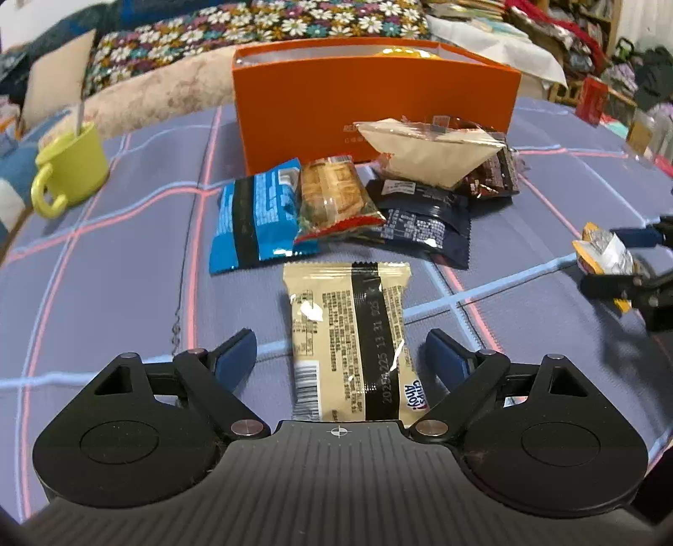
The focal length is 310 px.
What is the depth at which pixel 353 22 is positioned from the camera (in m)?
0.995

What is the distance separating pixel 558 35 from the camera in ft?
2.967

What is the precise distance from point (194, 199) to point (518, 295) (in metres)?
0.261

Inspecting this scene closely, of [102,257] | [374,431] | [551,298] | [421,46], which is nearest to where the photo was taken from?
[374,431]

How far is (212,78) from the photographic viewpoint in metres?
0.656

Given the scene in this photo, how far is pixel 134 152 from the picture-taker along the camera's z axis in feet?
1.089

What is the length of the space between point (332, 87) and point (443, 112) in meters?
0.112

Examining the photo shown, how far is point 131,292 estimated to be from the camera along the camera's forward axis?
17.8 cm

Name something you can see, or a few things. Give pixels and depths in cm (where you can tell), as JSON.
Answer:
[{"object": "open orange box", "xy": [370, 97], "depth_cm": 23.5}, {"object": "blue checked cloth", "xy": [105, 273], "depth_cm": 19.1}, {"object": "clear biscuit pack", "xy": [337, 198]}, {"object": "blue packet", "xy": [257, 223], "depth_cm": 19.4}, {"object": "beige bag", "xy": [433, 151], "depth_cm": 19.0}, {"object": "yellow-green mug", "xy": [72, 164]}]

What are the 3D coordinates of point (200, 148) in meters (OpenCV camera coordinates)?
(-0.163, -0.131, 0.316)

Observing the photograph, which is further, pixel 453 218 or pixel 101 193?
pixel 101 193

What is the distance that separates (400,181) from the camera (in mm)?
229

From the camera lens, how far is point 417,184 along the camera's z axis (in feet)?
0.729

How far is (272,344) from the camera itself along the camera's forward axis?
6.21 inches

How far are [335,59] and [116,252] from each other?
23.1 centimetres

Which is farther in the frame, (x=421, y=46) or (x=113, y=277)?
(x=421, y=46)

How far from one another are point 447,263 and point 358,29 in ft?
4.027

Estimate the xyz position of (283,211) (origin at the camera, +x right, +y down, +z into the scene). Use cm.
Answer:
(-3.9, -3.3, 19.8)
